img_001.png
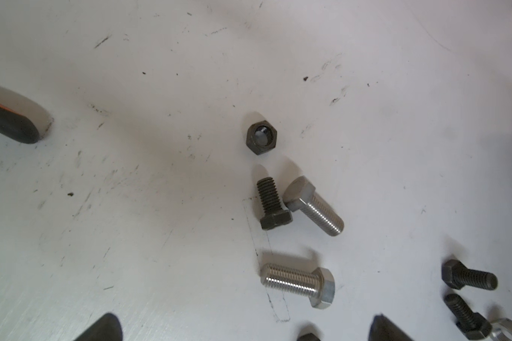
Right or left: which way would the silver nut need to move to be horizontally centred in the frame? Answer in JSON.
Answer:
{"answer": "left"}
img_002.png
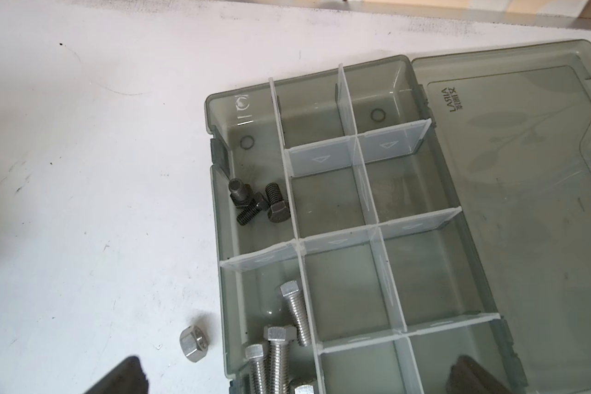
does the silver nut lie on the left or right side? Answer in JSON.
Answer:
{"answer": "left"}
